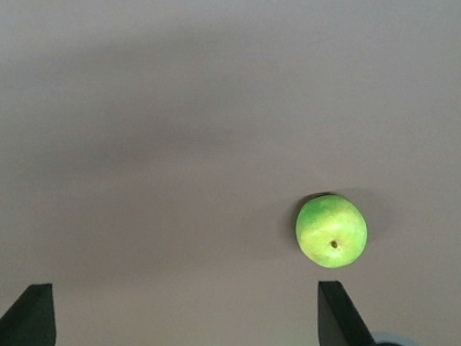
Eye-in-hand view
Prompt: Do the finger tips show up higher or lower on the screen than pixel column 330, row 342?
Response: Higher

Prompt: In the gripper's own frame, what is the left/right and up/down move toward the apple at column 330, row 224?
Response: 14.4 centimetres to the right, 8.9 centimetres down

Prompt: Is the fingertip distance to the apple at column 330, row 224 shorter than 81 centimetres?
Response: Yes

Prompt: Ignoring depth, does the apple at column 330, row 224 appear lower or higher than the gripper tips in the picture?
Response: Higher

